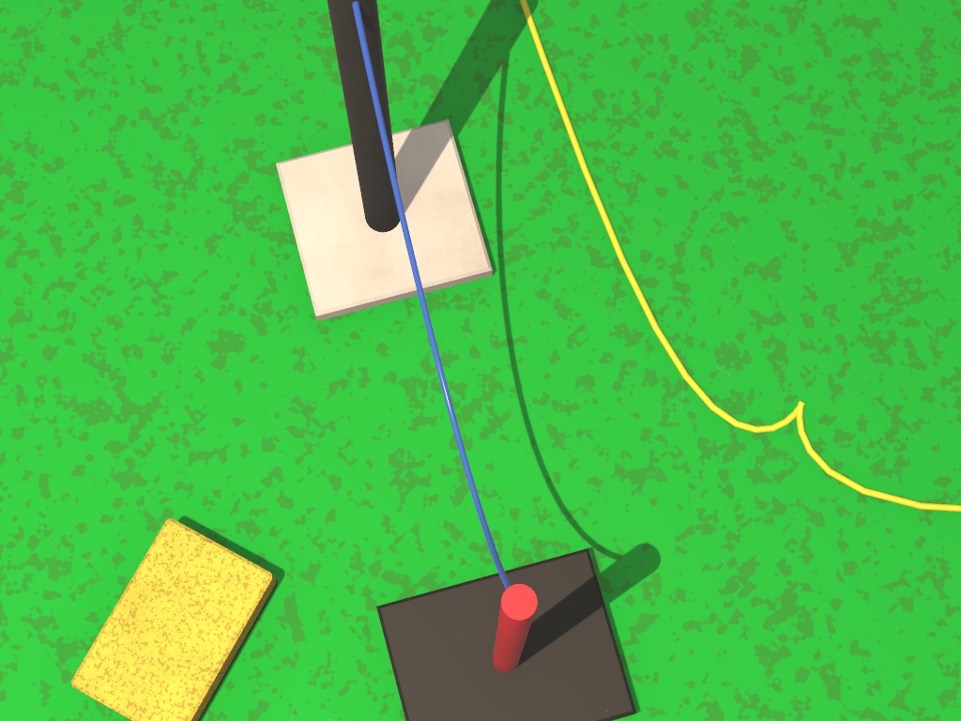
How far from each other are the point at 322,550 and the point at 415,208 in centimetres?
21.4

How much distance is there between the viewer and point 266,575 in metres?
0.974

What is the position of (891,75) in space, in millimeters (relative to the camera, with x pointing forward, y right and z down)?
(1087, 260, -180)

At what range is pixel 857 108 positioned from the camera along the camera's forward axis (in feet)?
3.547

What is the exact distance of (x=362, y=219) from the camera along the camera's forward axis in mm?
1044

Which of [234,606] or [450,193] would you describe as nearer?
[234,606]

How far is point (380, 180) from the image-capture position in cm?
95.8

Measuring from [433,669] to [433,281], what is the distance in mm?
231

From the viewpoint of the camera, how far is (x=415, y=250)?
104.0 cm

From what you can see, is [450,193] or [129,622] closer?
[129,622]

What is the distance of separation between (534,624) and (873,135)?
14.75 inches

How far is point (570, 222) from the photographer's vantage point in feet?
3.480

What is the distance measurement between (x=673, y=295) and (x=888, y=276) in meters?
0.133

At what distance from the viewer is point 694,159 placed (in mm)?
1072

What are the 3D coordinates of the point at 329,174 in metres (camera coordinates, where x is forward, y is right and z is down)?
(1.052, -0.092, -0.114)

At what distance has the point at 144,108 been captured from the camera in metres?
1.078

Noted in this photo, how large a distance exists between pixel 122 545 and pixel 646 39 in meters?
0.452

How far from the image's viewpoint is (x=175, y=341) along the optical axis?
3.411 feet

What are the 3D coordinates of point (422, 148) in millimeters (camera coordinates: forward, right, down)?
(1056, -36, -130)

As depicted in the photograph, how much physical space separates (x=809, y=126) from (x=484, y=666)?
0.393 metres
